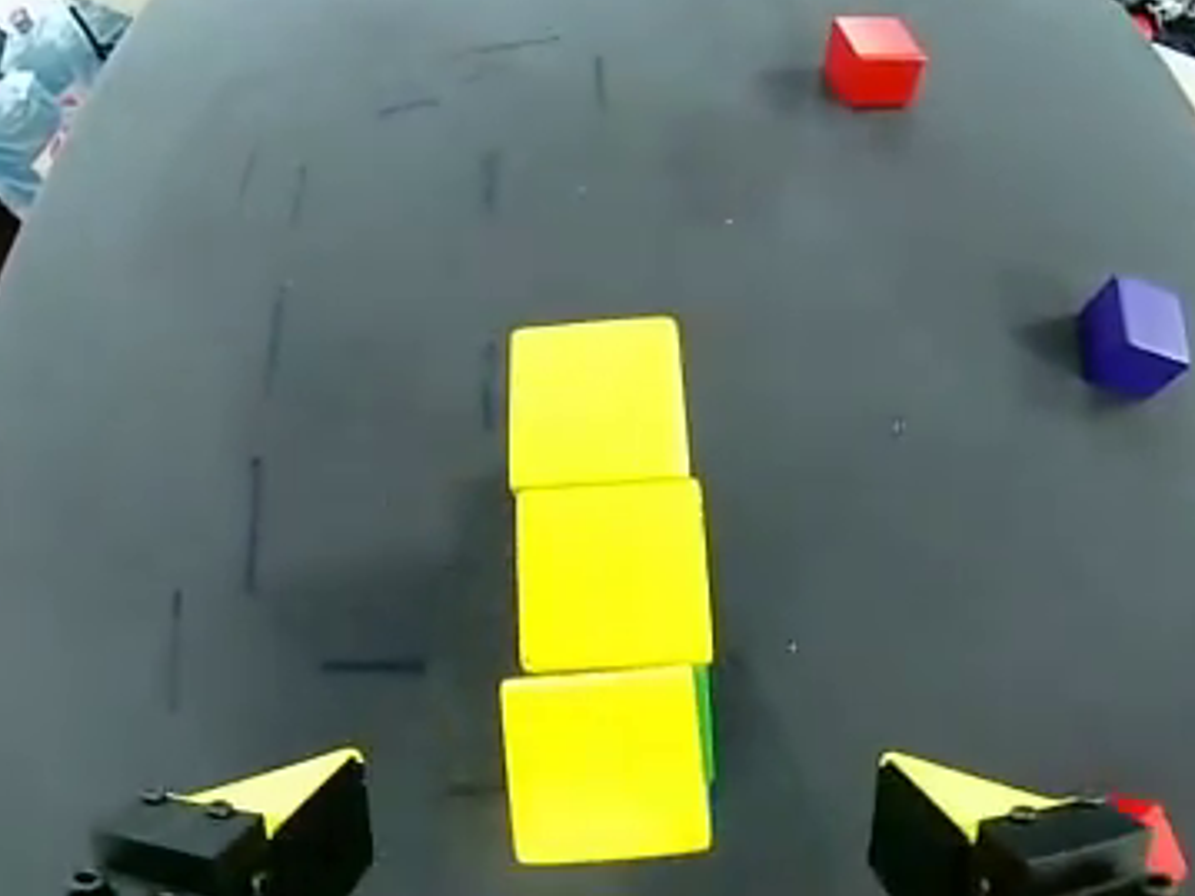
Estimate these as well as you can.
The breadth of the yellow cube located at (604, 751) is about 3 centimeters.
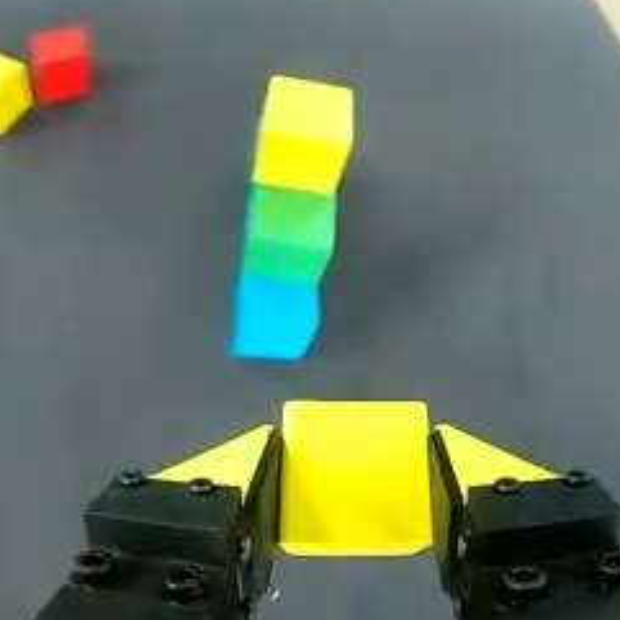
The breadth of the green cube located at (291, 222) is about 3 centimeters.
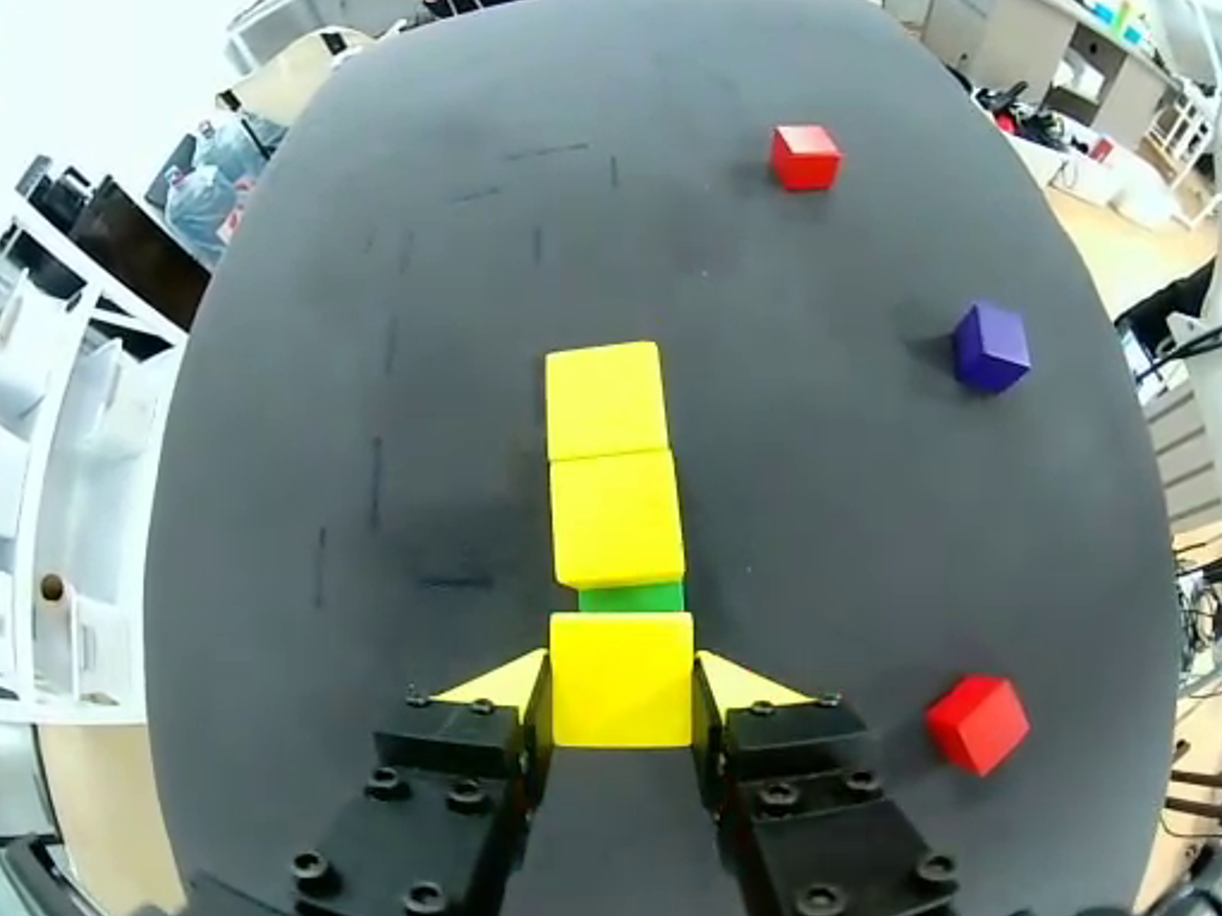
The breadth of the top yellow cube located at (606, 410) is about 3 centimeters.
